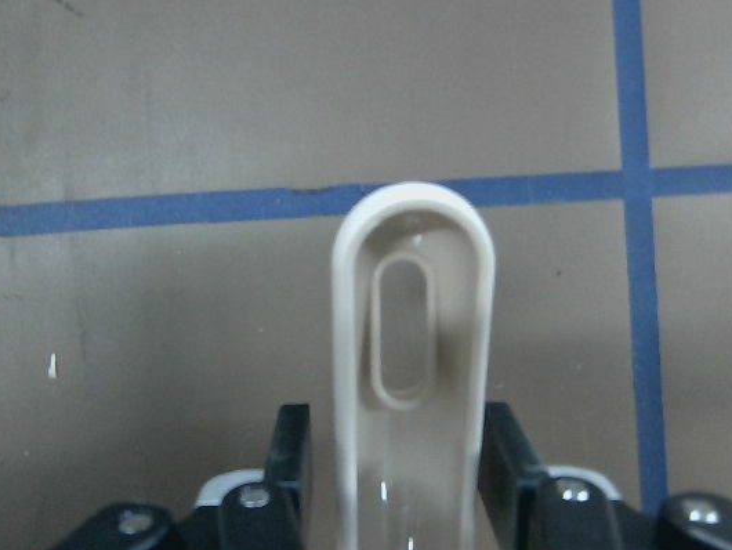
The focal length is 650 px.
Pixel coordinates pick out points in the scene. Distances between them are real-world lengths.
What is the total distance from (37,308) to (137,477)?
0.211 feet

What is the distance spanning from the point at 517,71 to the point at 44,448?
0.20 m

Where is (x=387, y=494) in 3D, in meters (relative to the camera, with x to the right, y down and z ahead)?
(0.006, 0.060, 0.177)

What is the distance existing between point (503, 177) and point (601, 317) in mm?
58

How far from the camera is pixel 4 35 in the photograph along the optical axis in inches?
8.11

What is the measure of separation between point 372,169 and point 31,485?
15.4 cm

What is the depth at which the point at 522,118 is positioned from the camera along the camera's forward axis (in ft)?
0.72

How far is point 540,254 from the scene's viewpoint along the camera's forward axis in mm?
220

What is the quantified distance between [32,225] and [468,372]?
0.487 ft

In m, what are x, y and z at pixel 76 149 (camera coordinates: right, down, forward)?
(-0.095, -0.041, 0.209)

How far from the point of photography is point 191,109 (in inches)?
8.30

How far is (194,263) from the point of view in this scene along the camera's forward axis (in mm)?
212

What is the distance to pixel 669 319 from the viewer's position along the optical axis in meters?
0.22

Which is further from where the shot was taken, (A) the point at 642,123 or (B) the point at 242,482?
(A) the point at 642,123

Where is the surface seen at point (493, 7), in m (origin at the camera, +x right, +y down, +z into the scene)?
(0.043, -0.090, 0.217)

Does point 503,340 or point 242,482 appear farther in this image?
point 503,340

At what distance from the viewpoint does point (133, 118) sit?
210 mm

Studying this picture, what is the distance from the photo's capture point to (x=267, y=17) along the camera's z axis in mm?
212

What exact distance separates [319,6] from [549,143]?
0.292 ft

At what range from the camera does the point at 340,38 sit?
0.701ft

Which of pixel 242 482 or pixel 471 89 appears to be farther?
pixel 471 89
